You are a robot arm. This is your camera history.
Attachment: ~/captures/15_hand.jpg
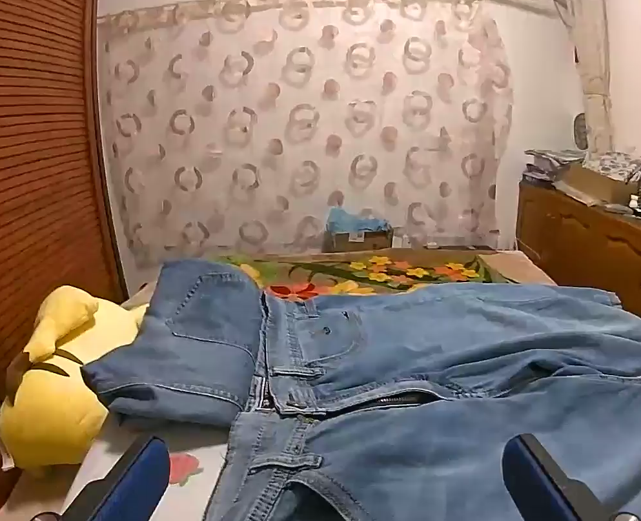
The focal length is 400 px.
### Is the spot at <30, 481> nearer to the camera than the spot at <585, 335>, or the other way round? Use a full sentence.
Of the spot at <30, 481> and the spot at <585, 335>, the one nearer the lens is the spot at <585, 335>.

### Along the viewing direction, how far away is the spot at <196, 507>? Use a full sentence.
The spot at <196, 507> sits 241 millimetres from the camera.

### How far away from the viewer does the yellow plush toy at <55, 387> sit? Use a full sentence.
The camera's distance to the yellow plush toy at <55, 387> comes out to 472 millimetres.

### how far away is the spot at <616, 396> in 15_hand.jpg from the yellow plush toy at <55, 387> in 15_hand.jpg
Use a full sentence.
The direct distance between the yellow plush toy at <55, 387> in 15_hand.jpg and the spot at <616, 396> in 15_hand.jpg works out to 715 millimetres.

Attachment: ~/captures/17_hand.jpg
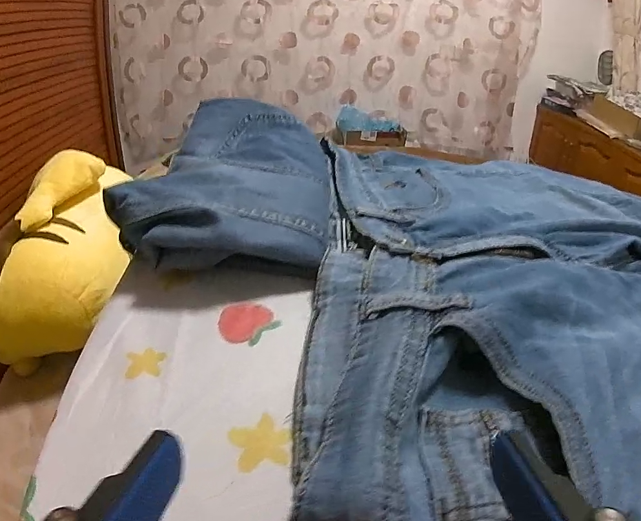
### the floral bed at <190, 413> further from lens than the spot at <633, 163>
No.

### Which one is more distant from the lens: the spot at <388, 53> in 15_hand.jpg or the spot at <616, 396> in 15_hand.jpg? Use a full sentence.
When the spot at <388, 53> in 15_hand.jpg and the spot at <616, 396> in 15_hand.jpg are compared by camera distance, the farther is the spot at <388, 53> in 15_hand.jpg.

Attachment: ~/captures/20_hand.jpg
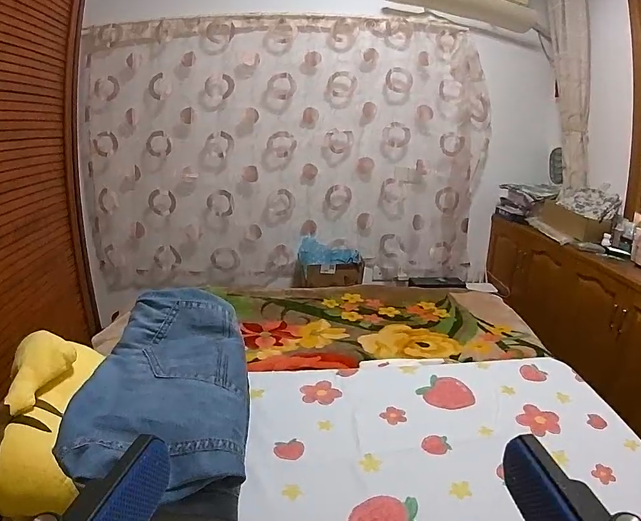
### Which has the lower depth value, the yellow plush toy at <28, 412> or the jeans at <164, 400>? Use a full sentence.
Depth-wise, of the yellow plush toy at <28, 412> and the jeans at <164, 400>, the nearer is the jeans.

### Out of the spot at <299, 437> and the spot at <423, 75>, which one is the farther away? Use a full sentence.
For the spot at <299, 437> versus the spot at <423, 75>, the deeper object is the spot at <423, 75>.

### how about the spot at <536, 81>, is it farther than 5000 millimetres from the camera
No.

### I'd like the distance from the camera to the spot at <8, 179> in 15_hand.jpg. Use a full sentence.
The spot at <8, 179> in 15_hand.jpg sits 688 millimetres from the camera.

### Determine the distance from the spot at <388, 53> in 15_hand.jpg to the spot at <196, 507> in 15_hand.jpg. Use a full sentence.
The estimated distance from the spot at <196, 507> in 15_hand.jpg to the spot at <388, 53> in 15_hand.jpg is 2217 millimetres.

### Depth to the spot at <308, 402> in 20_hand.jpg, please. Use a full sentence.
Seen from the camera, the spot at <308, 402> in 20_hand.jpg lies at a depth of 486 millimetres.

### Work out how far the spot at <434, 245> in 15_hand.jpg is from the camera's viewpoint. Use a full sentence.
The z-distance from the camera to the spot at <434, 245> in 15_hand.jpg is 2257 millimetres.

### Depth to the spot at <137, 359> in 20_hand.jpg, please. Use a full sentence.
The distance from the camera to the spot at <137, 359> in 20_hand.jpg is 381 millimetres.

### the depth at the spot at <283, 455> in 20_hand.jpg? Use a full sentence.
The camera is separated from the spot at <283, 455> in 20_hand.jpg by 391 millimetres.

